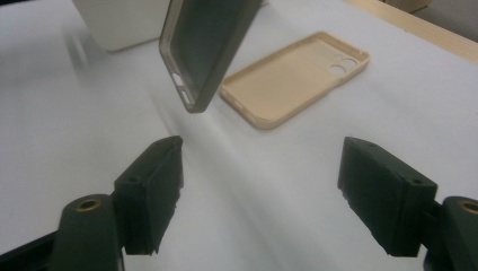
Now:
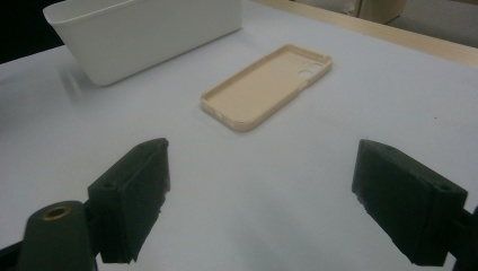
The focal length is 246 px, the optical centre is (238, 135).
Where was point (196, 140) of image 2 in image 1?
[212, 132]
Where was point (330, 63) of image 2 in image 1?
[367, 62]
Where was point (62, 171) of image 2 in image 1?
[61, 147]
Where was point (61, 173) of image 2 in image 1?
[60, 150]
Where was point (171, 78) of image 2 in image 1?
hidden
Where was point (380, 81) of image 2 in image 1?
[419, 91]
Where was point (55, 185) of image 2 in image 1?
[53, 164]
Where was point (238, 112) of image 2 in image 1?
[260, 105]
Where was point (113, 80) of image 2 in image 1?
[122, 47]
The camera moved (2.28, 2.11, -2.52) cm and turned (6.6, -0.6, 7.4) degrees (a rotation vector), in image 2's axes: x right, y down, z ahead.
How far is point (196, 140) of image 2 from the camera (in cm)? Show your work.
Match in image 1: (212, 132)
Lens distortion: small
With the camera's turn undone = (212, 132) rotated by (-6.6, 0.6, -7.4) degrees = (216, 164)
Disparity in y = 164 − 140 = 24 px
Pixels from centre = 164 − 135 = 29 px
Depth = (focal length × move down − pixels from centre × move ahead) / disparity = (246 × 2.11 − 29 × (-2.52)) / 24 = (519.06 − (-73.08)) / 24 = 592.14 / 24 = 24.7 cm
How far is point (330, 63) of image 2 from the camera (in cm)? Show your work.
Match in image 1: (367, 62)
Lens distortion: small
With the camera's turn undone = (367, 62) rotated by (-6.6, 0.6, -7.4) degrees = (358, 76)
Disparity in x = 358 − 330 = 28 px
Pixels from centre = 358 − 238 = 120 px
Depth = (focal length × move right − pixels from centre × move ahead) / disparity = (246 × 2.28 − 120 × (-2.52)) / 28 = (560.88 − (-302.4)) / 28 = 863.28 / 28 = 30.8 cm
